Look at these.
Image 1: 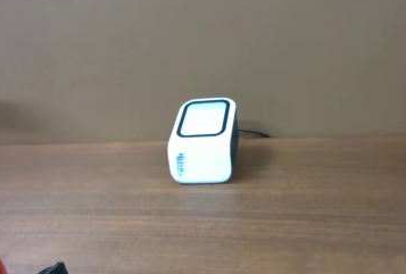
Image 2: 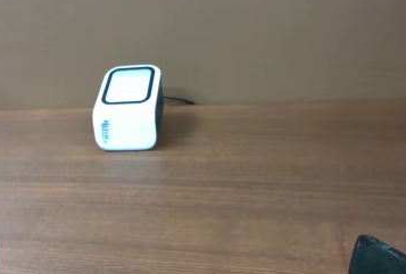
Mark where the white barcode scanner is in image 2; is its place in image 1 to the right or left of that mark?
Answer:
Right.
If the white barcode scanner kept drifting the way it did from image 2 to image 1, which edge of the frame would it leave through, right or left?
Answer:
Right.
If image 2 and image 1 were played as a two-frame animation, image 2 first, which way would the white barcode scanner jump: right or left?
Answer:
Right.
